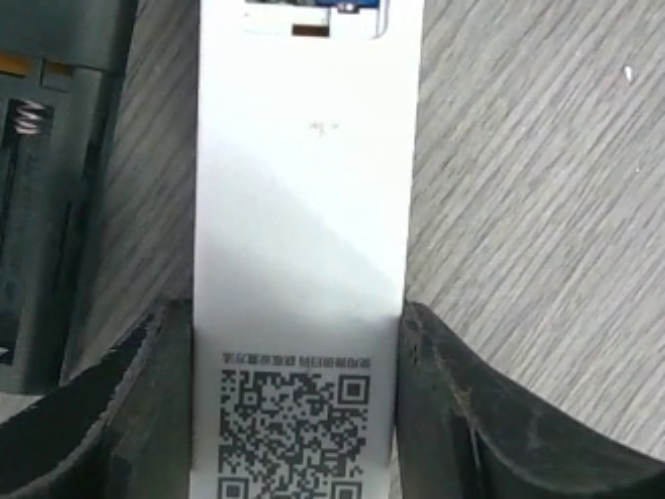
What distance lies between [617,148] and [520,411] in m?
0.08

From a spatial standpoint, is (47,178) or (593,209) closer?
(47,178)

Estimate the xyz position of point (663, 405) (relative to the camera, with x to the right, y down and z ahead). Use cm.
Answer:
(6.7, 3.2, 16.3)

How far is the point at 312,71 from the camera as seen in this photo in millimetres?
122

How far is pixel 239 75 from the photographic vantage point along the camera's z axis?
12.1cm

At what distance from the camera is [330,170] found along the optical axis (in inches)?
4.95

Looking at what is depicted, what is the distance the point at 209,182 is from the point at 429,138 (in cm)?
4.6

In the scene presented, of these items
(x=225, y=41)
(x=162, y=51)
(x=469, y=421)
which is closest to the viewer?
(x=469, y=421)

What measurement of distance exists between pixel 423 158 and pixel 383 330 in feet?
0.12

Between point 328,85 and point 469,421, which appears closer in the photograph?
point 469,421

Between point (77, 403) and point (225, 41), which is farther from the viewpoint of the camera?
point (225, 41)

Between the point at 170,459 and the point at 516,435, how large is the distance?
0.161 ft

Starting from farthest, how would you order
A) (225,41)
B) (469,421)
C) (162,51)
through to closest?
(162,51) → (225,41) → (469,421)

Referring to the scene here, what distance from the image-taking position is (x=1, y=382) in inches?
5.48

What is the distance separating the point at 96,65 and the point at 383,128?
0.05 m

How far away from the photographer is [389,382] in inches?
5.29

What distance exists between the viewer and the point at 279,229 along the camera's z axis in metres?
0.13

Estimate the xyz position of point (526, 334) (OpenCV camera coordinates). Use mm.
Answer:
(38, 17, 158)

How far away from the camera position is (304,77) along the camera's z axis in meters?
0.12

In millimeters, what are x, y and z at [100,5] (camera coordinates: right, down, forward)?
(-38, -40, 126)

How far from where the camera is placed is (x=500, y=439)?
82 mm

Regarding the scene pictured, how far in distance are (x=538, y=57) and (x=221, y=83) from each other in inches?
2.44

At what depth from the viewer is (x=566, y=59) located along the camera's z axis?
0.484ft
